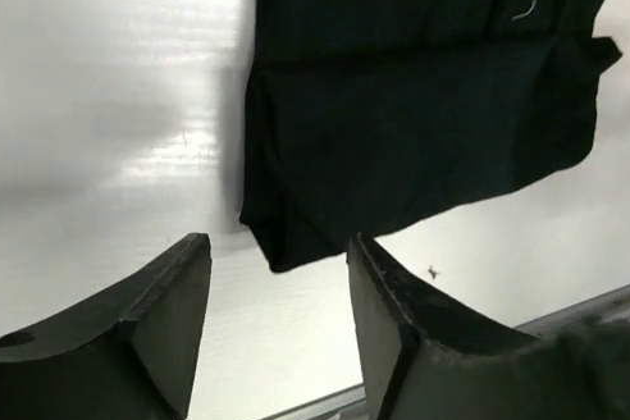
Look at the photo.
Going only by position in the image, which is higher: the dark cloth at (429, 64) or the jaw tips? The dark cloth at (429, 64) is higher in the image.
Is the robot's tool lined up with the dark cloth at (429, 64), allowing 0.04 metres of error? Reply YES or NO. NO
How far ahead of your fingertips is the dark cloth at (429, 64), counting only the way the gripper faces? 9.6 centimetres in the pointing direction.
